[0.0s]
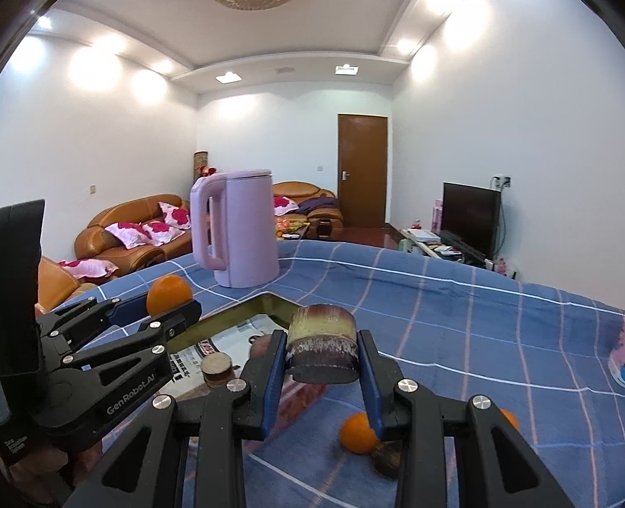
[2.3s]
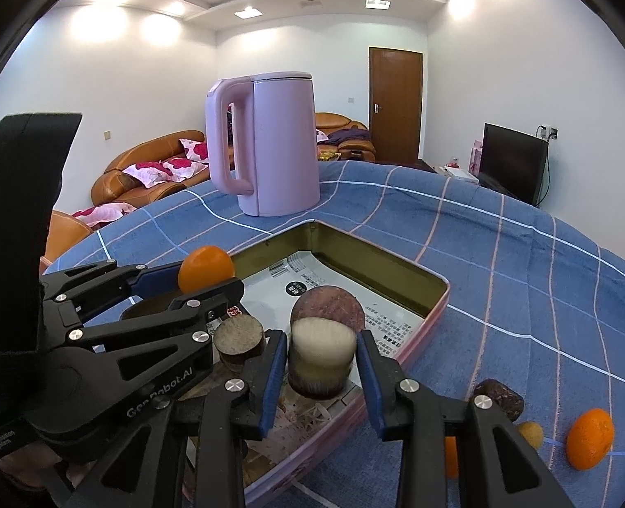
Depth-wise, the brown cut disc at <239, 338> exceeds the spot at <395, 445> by 0.04 m.
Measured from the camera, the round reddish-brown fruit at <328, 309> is 0.14 m away.
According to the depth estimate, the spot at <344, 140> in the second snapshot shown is 3.16 m from the camera.
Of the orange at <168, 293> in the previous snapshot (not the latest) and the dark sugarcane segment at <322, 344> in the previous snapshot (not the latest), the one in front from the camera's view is the dark sugarcane segment.
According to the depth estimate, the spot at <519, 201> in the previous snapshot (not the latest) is 1.14 m from the camera.
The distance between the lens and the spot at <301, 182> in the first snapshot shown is 4.14 m.
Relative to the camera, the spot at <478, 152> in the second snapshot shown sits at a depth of 1.71 m.
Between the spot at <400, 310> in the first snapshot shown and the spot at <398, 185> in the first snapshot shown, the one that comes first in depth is the spot at <400, 310> in the first snapshot shown.
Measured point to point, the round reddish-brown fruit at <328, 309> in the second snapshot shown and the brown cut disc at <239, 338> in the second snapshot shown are 0.06 m apart.
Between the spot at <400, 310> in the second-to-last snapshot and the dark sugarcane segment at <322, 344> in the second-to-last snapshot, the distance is 0.31 m.
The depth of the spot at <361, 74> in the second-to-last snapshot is 3.37 m.
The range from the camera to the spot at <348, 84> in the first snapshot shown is 3.74 m.
